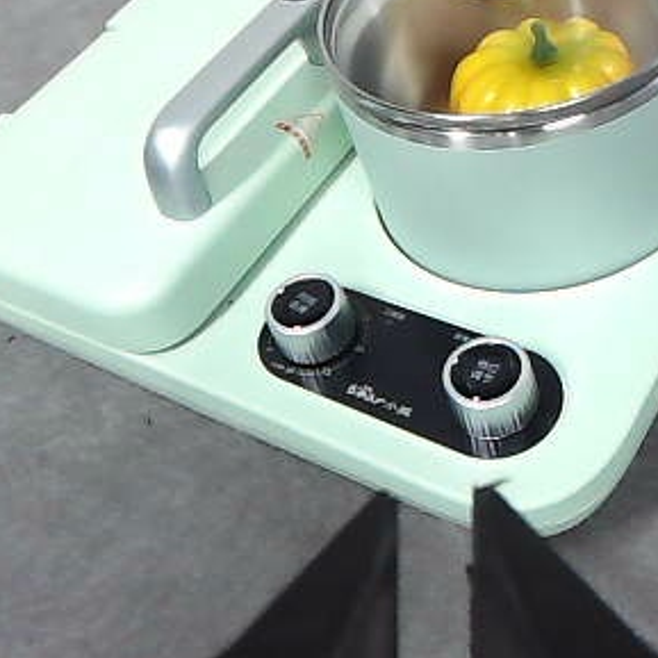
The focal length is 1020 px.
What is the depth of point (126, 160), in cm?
47.4
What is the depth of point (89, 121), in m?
0.502
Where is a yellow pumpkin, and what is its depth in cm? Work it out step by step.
Location: (536, 64)
Edge pixels: (453, 76), (624, 47)
Size in the image = √((624 - 453)² + (76 - 47)²) = 173 px
True size ≈ 7.3 cm
Distance from the camera = focal length · true size / size in the image = 1020 · 7.3 / 173 = 43.0 cm
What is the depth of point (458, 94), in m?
0.444
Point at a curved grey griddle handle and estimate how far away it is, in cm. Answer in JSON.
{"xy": [171, 146], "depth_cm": 42.8}
